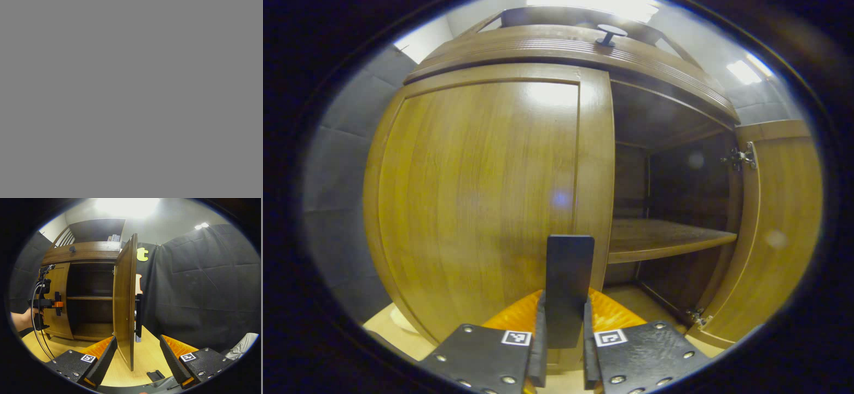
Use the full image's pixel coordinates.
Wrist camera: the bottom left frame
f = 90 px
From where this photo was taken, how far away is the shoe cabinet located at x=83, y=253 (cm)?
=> 39.1 cm
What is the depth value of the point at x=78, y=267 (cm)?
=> 49.0 cm
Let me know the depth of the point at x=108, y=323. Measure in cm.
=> 77.7 cm
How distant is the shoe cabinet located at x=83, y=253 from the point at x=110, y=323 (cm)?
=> 68.4 cm
